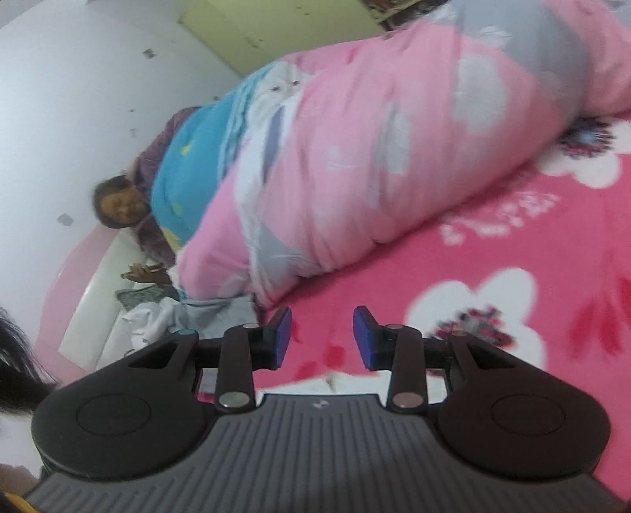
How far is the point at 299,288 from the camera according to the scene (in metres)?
0.649

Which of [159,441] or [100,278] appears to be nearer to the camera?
[159,441]

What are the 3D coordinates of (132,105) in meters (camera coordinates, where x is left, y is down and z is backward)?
(1.038, -0.831, -1.221)

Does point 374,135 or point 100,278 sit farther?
point 100,278

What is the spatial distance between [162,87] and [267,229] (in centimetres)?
152.2

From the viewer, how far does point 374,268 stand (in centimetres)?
52.7

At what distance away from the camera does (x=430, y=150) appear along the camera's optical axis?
0.368 m

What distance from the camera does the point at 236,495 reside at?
0.034m

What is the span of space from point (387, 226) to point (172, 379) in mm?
434

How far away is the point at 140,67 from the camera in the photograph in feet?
4.073

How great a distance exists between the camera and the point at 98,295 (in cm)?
109.9

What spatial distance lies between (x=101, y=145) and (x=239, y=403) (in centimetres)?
161.9

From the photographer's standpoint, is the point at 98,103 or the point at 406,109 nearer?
the point at 406,109

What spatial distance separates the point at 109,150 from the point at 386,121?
142.7cm

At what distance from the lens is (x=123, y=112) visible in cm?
118.3

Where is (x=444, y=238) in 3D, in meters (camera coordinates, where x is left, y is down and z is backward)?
(-0.201, -0.028, -0.447)

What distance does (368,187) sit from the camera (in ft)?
1.367
